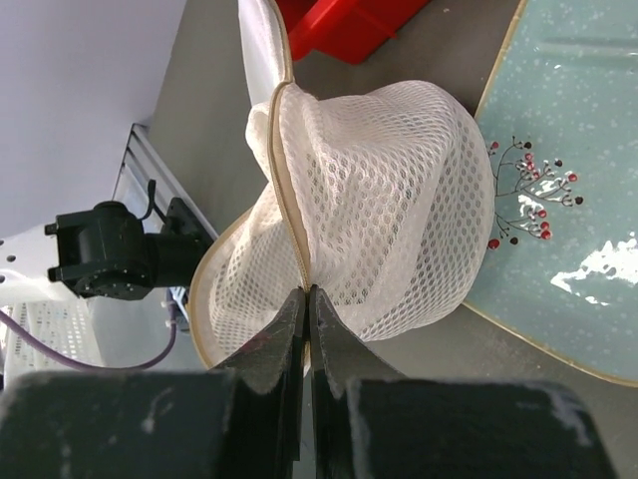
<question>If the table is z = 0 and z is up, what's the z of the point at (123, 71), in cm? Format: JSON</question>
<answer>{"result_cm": 3.9}</answer>
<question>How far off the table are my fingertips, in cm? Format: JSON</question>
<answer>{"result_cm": 14.4}</answer>
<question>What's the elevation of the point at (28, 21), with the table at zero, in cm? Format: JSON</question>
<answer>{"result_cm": 15.7}</answer>
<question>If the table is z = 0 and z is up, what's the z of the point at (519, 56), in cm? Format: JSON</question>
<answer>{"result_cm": 2.2}</answer>
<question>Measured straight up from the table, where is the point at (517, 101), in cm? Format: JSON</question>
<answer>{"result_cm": 1.6}</answer>
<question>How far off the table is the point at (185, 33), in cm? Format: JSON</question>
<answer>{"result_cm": 0.0}</answer>
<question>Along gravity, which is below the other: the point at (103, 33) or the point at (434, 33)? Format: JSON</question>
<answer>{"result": "point at (434, 33)"}</answer>
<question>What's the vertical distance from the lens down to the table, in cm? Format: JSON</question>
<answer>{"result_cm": 24.9}</answer>
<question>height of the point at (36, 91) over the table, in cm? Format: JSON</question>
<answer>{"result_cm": 13.8}</answer>
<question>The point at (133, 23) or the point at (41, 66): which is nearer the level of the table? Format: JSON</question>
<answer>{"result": "point at (133, 23)"}</answer>
